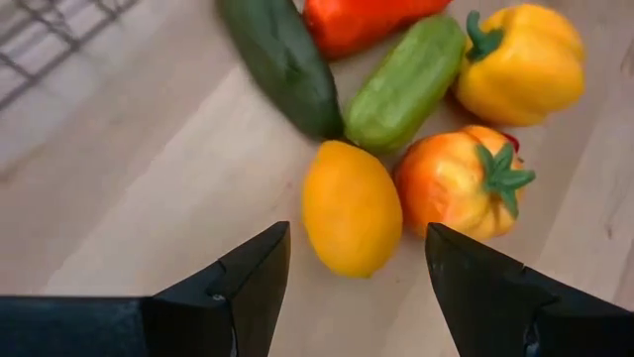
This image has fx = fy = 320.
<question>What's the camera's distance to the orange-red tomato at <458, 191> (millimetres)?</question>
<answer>191 mm.</answer>
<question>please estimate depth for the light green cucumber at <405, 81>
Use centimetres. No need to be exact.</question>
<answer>20 cm.</answer>
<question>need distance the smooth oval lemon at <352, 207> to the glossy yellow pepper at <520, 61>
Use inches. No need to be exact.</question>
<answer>6 in.</answer>
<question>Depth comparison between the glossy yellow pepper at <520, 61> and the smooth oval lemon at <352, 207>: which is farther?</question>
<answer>The glossy yellow pepper.</answer>
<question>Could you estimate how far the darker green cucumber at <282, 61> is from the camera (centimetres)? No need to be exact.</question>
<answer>20 cm.</answer>
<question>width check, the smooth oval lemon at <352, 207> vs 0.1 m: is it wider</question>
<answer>No.</answer>
